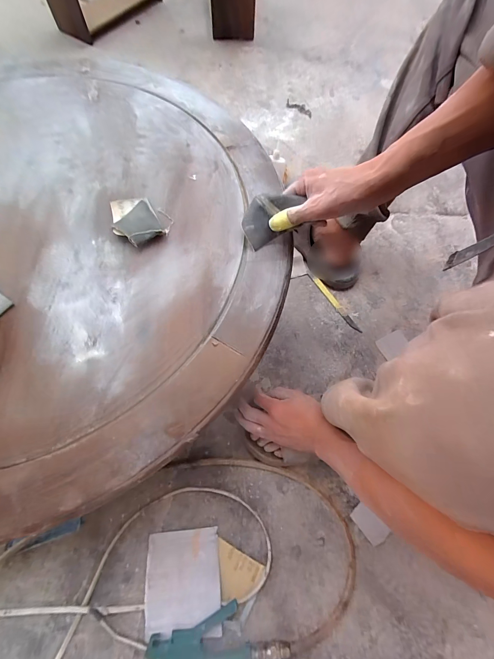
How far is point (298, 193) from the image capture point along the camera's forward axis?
0.375 meters

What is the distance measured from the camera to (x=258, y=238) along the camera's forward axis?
39.7 cm

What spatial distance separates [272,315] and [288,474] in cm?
31.3

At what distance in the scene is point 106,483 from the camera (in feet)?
0.978

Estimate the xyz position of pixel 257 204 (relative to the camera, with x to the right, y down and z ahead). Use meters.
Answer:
(0.015, -0.169, 0.387)

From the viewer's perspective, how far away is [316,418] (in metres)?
0.442

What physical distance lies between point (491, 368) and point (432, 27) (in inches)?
22.57

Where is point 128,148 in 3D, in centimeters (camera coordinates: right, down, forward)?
(-19.8, -30.3, 48.0)

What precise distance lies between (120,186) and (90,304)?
0.686 feet

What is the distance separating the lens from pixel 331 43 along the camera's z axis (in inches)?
41.65

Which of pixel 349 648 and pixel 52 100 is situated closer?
pixel 349 648

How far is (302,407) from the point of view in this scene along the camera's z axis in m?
0.453

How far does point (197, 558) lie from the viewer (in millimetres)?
459

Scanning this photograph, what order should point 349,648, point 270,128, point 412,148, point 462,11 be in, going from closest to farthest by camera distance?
point 412,148 → point 462,11 → point 349,648 → point 270,128

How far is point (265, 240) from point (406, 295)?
0.438 metres

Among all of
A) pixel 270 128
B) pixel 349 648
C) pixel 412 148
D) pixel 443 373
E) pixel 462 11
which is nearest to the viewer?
pixel 443 373

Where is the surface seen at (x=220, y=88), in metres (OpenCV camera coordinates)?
(-0.086, -0.804, 0.950)

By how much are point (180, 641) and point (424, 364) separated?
21.57 inches

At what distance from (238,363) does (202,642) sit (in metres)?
0.426

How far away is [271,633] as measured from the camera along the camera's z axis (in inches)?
17.10

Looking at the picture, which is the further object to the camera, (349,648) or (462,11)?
(349,648)

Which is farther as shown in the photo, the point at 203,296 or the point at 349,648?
the point at 349,648

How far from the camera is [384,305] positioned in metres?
0.647
